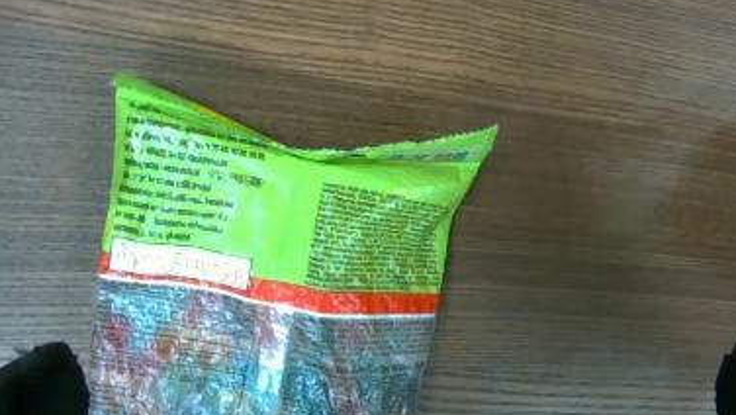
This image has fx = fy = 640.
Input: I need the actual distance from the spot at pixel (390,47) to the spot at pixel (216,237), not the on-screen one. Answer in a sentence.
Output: Measured point to point, the spot at pixel (390,47) and the spot at pixel (216,237) are 10.4 centimetres apart.
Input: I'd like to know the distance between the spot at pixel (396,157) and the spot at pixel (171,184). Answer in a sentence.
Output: The spot at pixel (396,157) and the spot at pixel (171,184) sit about 8.2 centimetres from each other.
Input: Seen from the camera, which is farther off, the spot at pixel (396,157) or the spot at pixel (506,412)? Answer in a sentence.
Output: Checking the spot at pixel (396,157) against the spot at pixel (506,412), the farther from the camera turns out to be the spot at pixel (506,412).
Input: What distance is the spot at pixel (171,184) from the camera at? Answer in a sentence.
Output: The distance from the camera to the spot at pixel (171,184) is 22.7 centimetres.
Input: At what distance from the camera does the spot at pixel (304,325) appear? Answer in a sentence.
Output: The z-distance from the camera to the spot at pixel (304,325) is 24.0 centimetres.
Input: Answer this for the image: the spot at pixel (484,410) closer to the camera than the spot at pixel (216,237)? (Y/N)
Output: N.
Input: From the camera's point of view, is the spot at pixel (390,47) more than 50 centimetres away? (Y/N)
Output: N.
